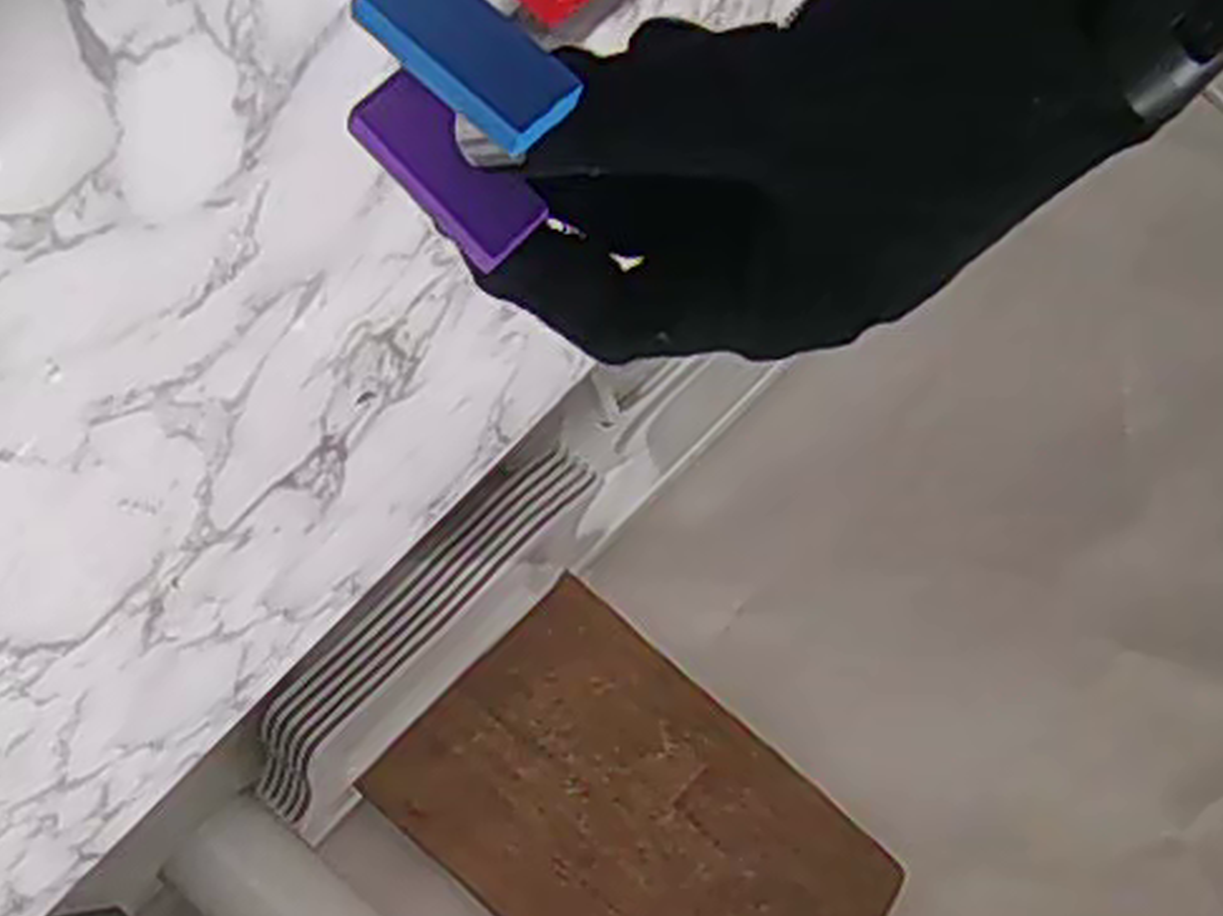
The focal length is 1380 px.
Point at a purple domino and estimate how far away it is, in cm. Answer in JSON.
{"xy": [486, 210], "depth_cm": 28.7}
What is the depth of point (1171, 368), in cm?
81.4
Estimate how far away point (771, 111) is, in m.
0.265
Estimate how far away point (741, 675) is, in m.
0.774
